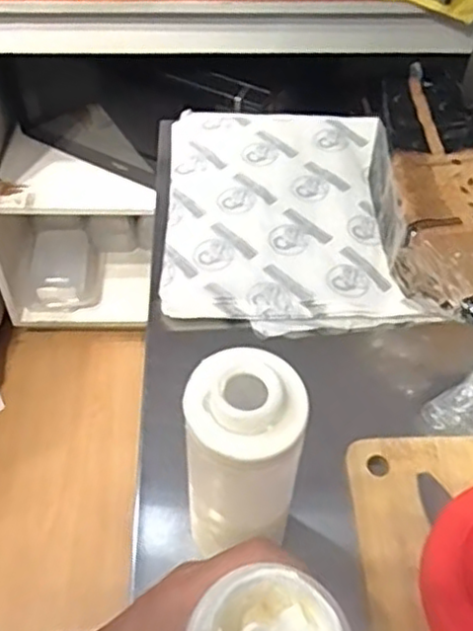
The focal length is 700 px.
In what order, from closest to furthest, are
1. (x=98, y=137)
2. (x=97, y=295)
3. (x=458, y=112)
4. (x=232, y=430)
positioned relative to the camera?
1. (x=232, y=430)
2. (x=458, y=112)
3. (x=98, y=137)
4. (x=97, y=295)

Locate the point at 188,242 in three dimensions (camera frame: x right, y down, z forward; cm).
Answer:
(-5.2, -7.9, 73.9)

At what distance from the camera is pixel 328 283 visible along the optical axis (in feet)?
2.31

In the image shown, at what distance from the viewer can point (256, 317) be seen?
2.249 feet

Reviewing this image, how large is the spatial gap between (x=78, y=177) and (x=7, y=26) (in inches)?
15.83

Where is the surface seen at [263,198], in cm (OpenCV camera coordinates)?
(3.0, -13.3, 78.3)

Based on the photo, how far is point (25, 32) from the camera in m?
0.97

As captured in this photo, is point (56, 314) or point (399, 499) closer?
point (399, 499)

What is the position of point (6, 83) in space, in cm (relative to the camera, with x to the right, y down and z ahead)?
(-40.8, -41.0, 117.5)

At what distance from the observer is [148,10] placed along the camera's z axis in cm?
95.1

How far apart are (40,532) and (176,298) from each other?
93.1 centimetres

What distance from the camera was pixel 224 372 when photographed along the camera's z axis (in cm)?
40.7

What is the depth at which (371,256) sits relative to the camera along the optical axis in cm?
73.3

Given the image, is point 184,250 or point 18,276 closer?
point 184,250

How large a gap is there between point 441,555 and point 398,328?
0.763 ft

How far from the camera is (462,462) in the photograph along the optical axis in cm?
60.8

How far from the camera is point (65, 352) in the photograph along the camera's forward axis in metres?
1.67

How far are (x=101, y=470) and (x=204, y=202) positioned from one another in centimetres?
87.4

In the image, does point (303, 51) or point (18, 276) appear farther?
point (18, 276)

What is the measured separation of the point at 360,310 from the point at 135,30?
57.6 cm

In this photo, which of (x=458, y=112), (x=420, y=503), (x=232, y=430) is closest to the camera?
(x=232, y=430)

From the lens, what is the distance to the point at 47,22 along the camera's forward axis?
0.95m

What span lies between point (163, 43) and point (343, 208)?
0.45m
